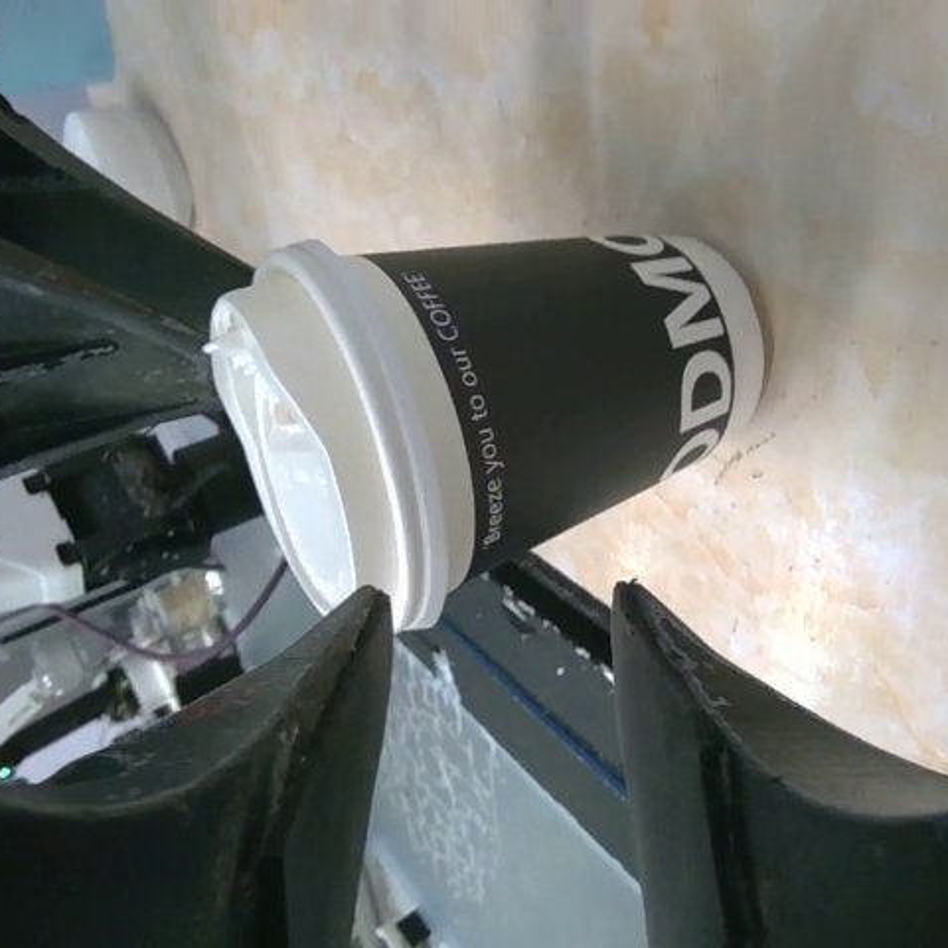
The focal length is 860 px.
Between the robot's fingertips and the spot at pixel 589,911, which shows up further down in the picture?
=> the spot at pixel 589,911
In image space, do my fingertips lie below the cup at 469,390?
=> yes
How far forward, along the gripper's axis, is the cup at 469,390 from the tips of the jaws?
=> 1.6 inches
